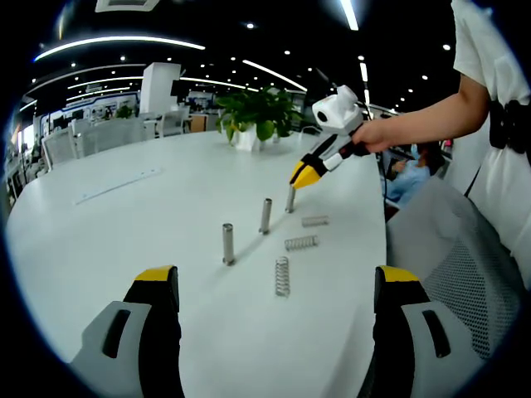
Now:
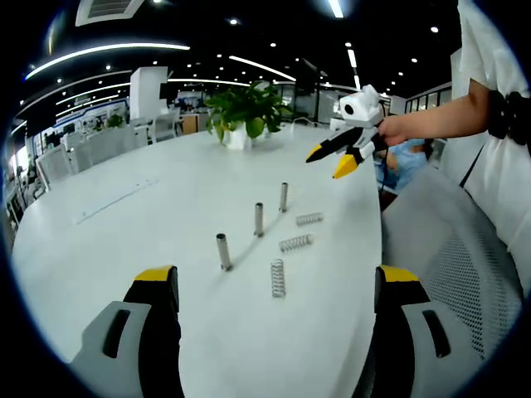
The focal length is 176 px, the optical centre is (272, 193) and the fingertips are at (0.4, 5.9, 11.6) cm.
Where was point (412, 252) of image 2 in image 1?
[416, 258]
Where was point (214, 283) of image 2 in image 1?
[215, 276]
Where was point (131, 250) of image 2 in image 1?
[130, 238]
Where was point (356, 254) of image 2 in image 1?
[358, 259]
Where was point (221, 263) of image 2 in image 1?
[224, 256]
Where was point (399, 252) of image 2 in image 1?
[404, 258]
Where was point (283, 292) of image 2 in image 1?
[287, 291]
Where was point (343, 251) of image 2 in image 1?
[347, 254]
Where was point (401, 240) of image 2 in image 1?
[406, 246]
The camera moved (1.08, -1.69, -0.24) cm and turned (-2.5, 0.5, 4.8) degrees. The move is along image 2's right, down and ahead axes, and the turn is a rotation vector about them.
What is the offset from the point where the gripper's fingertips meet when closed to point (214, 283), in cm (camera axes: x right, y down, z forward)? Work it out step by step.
Match in image 1: (215, 276)
Lens distortion: too large to triangulate
Depth ≈ 19.2 cm
Right of the camera ≈ -7.3 cm
Down from the camera ≈ 11.3 cm
Offset = (right, down, depth) - fingertips = (-7.3, 11.3, 19.2) - (0.4, 5.9, 11.6) = (-7.7, 5.4, 7.6) cm
Between the fingers? no
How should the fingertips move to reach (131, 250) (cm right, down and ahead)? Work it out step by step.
Match in image 1: (130, 238)
Lens distortion: too large to triangulate
Depth ≈ 20.7 cm
Right of the camera ≈ -23.0 cm
Down from the camera ≈ 9.4 cm
Offset = (right, down, depth) - fingertips = (-23.0, 9.4, 20.7) - (0.4, 5.9, 11.6) = (-23.4, 3.5, 9.1) cm
Between the fingers? no
